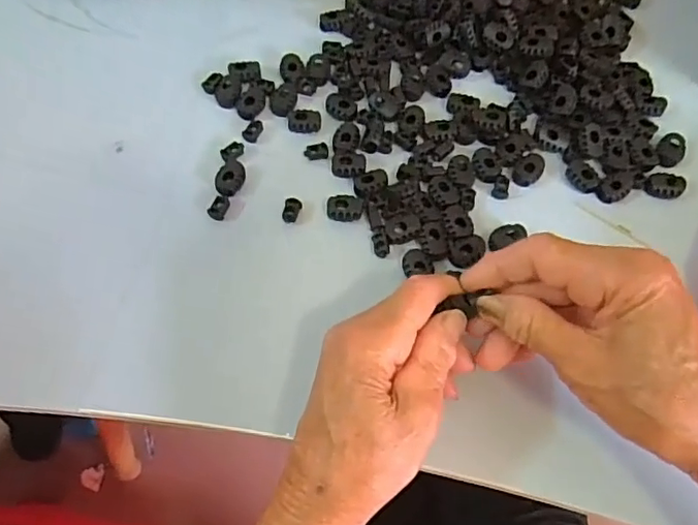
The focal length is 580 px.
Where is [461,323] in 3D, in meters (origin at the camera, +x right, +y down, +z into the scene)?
(0.055, 0.030, 0.284)

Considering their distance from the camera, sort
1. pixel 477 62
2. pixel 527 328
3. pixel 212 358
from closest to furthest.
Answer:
pixel 527 328
pixel 212 358
pixel 477 62

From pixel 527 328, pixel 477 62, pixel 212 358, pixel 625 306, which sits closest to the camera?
pixel 625 306

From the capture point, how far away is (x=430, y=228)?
34.2 centimetres

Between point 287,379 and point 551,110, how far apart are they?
242mm

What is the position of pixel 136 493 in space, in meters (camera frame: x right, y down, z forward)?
(-0.350, 0.380, 0.960)

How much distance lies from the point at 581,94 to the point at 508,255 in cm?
16.8

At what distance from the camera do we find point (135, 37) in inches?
16.18

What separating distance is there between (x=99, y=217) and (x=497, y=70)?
11.00 inches

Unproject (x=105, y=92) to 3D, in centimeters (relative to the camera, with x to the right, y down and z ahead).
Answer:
(-16.4, -11.5, 39.3)

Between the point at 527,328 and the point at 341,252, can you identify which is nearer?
the point at 527,328

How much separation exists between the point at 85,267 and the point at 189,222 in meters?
0.065

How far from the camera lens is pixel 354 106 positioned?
0.383 metres

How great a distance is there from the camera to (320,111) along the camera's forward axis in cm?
38.6

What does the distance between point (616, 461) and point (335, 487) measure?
150 millimetres

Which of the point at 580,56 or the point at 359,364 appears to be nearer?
the point at 359,364

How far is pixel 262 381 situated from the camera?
1.030 feet

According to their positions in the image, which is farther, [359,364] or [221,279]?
[221,279]

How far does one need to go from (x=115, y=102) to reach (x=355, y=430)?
0.277 m

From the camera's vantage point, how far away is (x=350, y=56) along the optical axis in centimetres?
40.4

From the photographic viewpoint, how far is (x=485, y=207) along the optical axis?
357mm

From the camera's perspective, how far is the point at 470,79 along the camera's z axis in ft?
1.328

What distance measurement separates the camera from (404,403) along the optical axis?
0.251 meters
